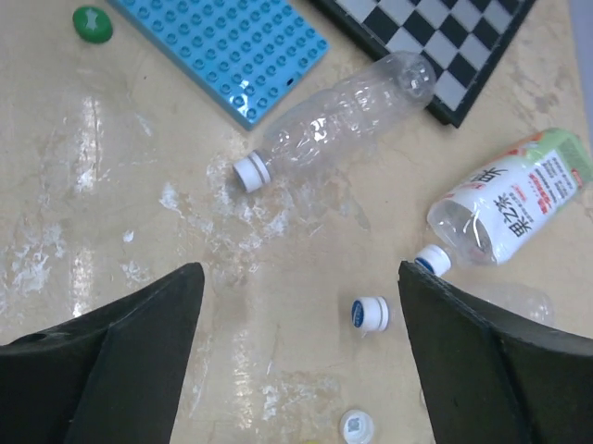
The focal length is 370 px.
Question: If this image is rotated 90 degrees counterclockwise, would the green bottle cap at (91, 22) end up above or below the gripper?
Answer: Below

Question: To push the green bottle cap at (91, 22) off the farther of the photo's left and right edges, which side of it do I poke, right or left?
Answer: Left

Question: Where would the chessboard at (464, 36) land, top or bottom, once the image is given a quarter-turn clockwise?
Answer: Bottom

